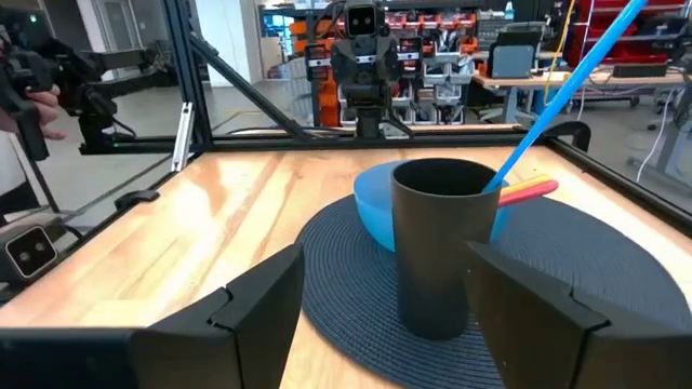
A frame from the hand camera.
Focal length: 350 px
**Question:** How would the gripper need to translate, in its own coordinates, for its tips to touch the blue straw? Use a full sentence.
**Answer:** The blue straw is 136 millimeters right, 78 millimeters up and 110 millimeters forward.

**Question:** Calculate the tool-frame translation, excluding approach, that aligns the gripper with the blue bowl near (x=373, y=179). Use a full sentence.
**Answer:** It's 19 millimeters right and 79 millimeters down in the gripper's frame.

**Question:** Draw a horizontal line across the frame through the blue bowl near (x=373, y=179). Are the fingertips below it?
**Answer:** Yes.

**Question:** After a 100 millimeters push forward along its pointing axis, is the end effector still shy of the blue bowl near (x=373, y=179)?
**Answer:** yes

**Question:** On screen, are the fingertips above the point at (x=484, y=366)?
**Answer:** Yes.

